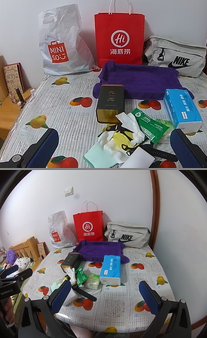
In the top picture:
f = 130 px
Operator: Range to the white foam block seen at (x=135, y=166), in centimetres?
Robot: 23.9 cm
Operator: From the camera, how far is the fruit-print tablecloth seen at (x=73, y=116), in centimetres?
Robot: 42.5 cm
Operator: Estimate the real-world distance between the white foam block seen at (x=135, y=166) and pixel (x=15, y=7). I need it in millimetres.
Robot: 974 mm
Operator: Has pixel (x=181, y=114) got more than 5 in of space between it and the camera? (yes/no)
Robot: Yes
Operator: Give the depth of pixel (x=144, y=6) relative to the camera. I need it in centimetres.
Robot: 60.8 cm
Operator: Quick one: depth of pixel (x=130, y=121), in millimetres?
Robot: 326 mm
